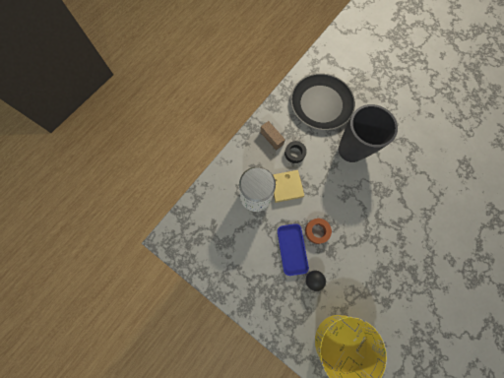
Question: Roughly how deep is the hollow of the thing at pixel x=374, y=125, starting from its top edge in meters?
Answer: 0.126 m

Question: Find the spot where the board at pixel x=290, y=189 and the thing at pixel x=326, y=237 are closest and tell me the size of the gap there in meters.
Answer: 0.058 m

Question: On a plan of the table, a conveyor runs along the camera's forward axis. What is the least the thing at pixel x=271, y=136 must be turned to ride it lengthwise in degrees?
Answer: 43°

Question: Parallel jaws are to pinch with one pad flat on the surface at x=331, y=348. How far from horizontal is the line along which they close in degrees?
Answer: 90°

